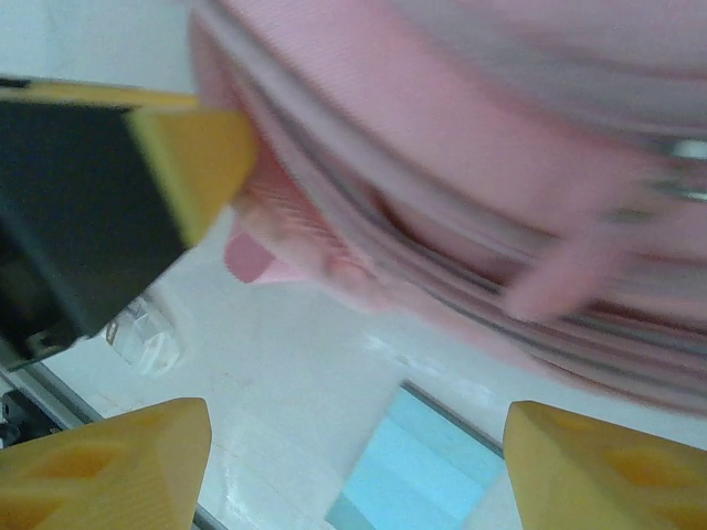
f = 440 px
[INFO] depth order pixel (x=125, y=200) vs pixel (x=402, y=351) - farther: pixel (x=402, y=351)
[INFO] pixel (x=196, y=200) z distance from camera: 11 cm
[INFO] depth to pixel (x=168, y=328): 27 cm
